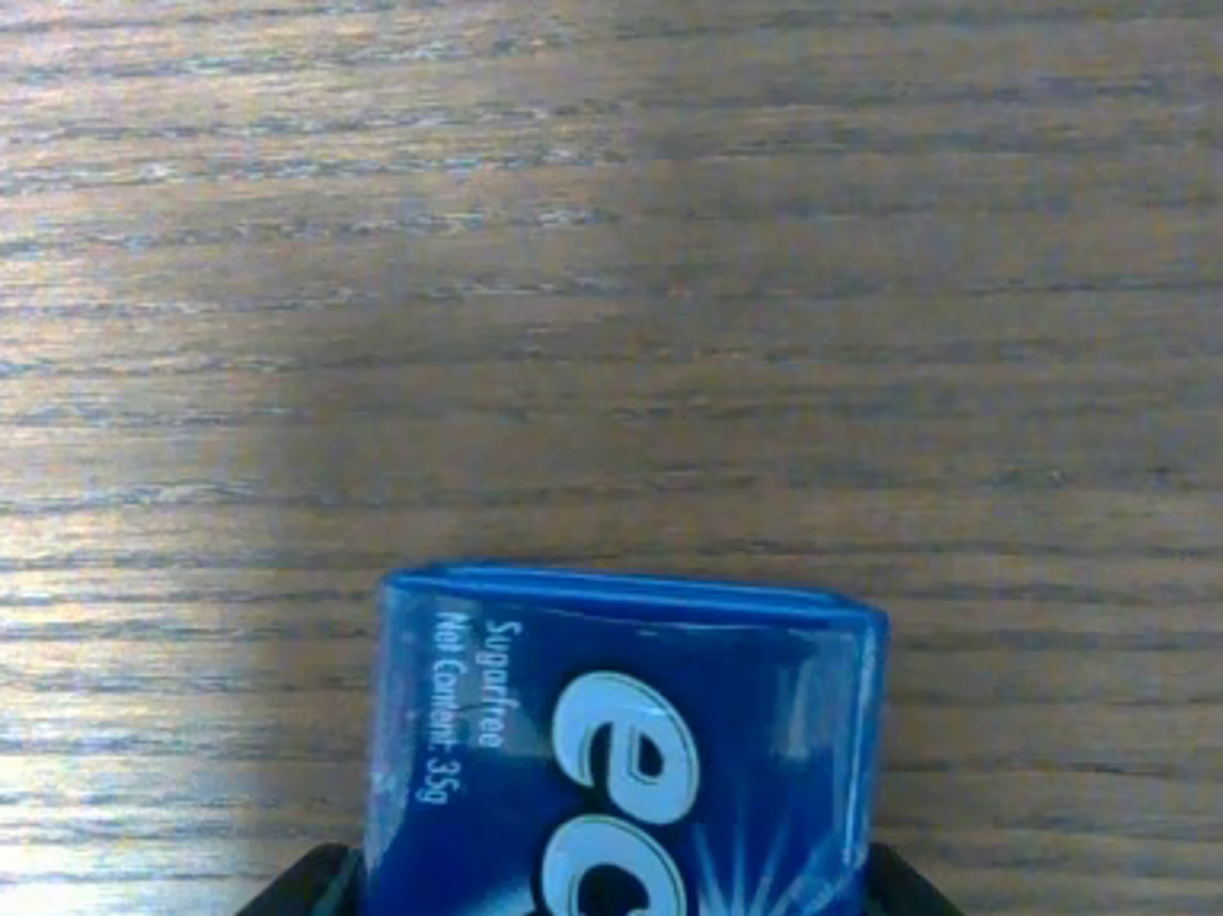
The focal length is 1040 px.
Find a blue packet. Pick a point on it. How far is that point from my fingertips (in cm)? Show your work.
Where the fingertips would meet: at (580, 899), depth ≈ 9.5 cm
Blue packet: at (624, 726), depth ≈ 7.6 cm
Ahead = object depth - fingertip depth = 7.6 - 9.5 = -1.9 cm
Right of the fingertips ≈ 0.3 cm
Down from the fingertips ≈ -2.0 cm
Straight-line distance = √(ahead² + right² + down²) = √((-1.9)² + 0.3² + (-2.0)²) = 2.8 cm
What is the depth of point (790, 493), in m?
0.100
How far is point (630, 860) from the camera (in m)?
0.076
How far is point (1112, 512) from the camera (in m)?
0.098
